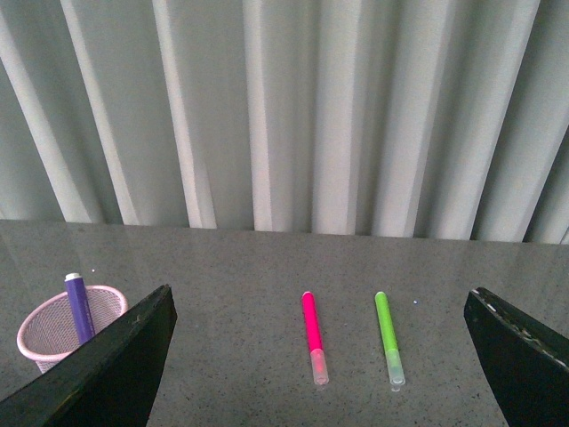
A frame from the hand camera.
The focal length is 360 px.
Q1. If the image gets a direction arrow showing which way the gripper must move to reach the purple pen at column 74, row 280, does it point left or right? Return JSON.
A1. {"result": "left"}

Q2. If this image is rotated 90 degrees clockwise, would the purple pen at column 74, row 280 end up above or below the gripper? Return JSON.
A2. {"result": "above"}

